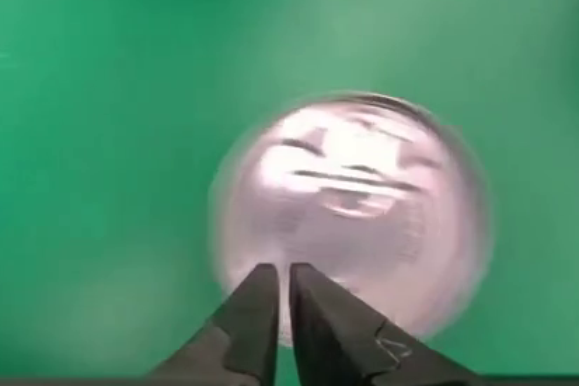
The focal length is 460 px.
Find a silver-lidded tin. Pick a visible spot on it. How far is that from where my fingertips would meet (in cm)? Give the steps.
Where the fingertips would meet: pixel (284, 281), depth ≈ 11.0 cm
Silver-lidded tin: pixel (348, 190), depth ≈ 13.7 cm
Ahead = object depth − fingertip depth = 13.7 − 11.0 = 2.7 cm
Right of the fingertips ≈ 2.2 cm
Down from the fingertips ≈ -2.3 cm
Total distance = √(ahead² + right² + down²) = √(2.7² + 2.2² + (-2.3)²) = 4.2 cm
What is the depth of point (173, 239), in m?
0.176
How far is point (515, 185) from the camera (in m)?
0.178
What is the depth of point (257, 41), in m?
0.167
